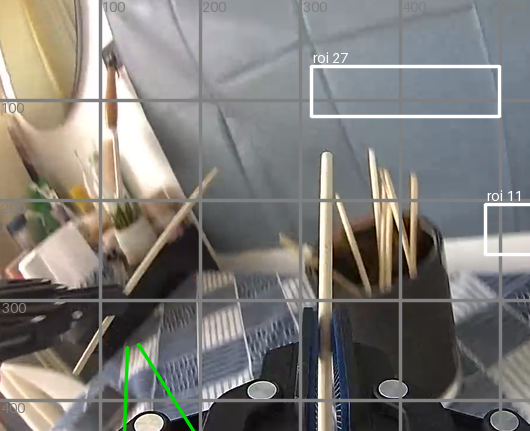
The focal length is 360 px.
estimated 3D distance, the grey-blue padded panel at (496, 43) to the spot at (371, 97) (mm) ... 171
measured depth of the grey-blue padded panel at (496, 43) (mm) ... 306
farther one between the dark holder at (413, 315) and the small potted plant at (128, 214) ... small potted plant
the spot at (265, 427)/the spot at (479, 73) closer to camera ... spot at (265, 427)
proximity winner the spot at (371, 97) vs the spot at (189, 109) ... spot at (371, 97)
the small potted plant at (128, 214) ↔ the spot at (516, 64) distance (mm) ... 694
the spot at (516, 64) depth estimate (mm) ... 303
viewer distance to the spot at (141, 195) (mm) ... 817
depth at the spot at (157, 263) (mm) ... 691
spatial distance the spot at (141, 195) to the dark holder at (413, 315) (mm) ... 717
